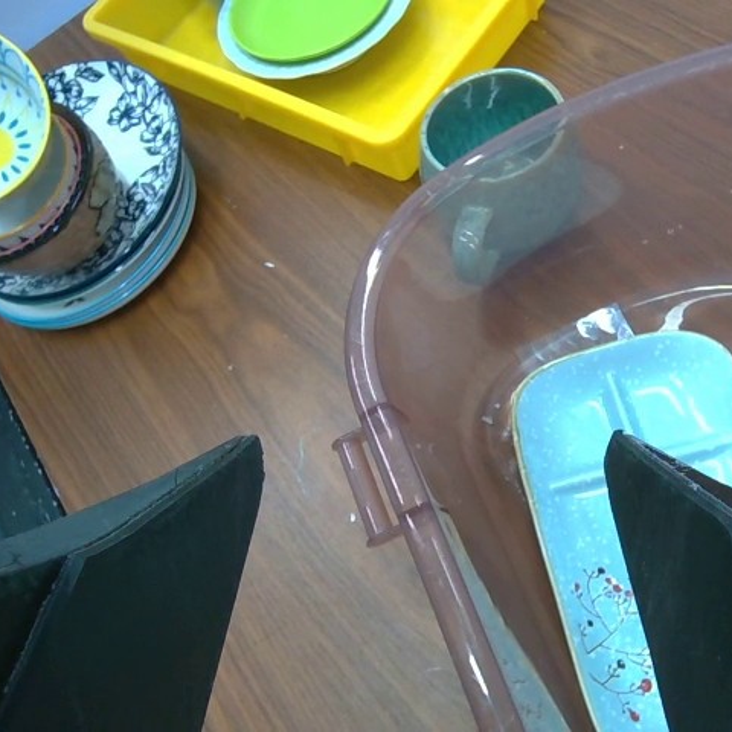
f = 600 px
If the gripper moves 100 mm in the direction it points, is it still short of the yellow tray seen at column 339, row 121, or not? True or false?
True
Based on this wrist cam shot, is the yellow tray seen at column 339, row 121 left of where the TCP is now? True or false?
True
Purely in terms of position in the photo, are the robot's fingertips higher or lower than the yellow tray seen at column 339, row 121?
Lower
